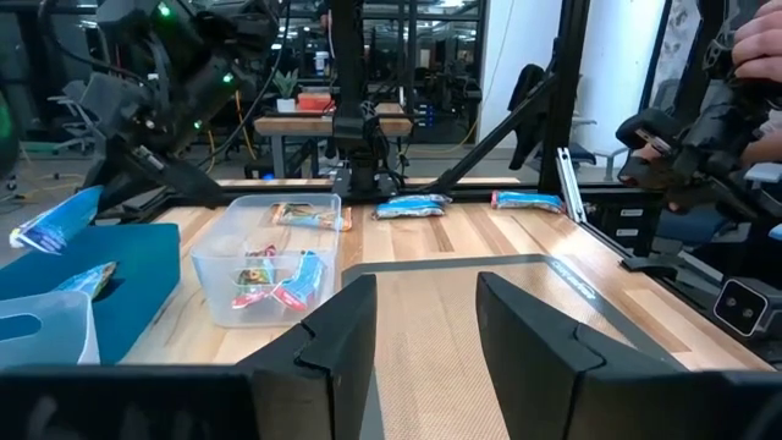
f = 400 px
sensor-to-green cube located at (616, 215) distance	Not in view.
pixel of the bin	(51, 339)
